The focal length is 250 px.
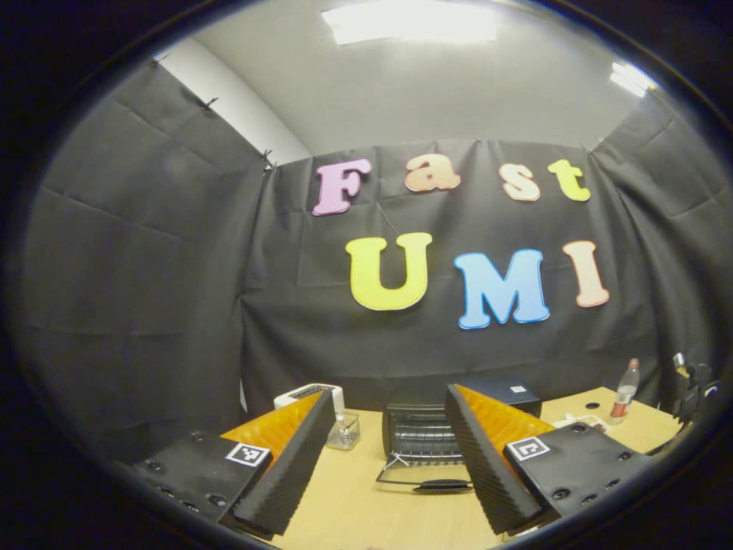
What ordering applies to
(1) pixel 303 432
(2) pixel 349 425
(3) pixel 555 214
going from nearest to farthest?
1. (1) pixel 303 432
2. (2) pixel 349 425
3. (3) pixel 555 214

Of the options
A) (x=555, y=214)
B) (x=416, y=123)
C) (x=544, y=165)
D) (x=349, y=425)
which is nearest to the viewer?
(x=349, y=425)

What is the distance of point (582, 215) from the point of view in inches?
32.33

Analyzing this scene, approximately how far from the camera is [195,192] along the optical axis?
2.891 ft

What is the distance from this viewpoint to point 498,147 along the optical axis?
108.2 cm

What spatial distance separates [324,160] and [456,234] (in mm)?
976

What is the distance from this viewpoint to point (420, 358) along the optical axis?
0.848 metres

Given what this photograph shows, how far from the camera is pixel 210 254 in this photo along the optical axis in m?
0.921

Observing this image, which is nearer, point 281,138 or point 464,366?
point 464,366

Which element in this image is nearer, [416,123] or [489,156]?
[489,156]

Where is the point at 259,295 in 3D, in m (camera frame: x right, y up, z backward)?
(-0.494, -0.104, -1.052)

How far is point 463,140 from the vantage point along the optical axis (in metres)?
1.164

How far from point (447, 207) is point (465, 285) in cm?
41.4

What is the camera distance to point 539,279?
2.647ft

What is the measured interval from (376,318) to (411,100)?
258.1 cm

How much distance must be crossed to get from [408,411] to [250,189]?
1.440m

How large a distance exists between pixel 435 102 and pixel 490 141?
1439 mm

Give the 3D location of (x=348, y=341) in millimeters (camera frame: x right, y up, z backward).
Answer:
(-73, -295, -928)

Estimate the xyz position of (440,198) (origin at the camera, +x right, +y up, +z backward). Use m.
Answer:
(0.337, 0.402, -1.045)

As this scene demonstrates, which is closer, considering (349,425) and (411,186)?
(349,425)

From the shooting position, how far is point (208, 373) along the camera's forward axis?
0.752 metres

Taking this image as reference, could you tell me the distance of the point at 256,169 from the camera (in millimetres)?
1347

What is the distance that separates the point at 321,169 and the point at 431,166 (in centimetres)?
64.4
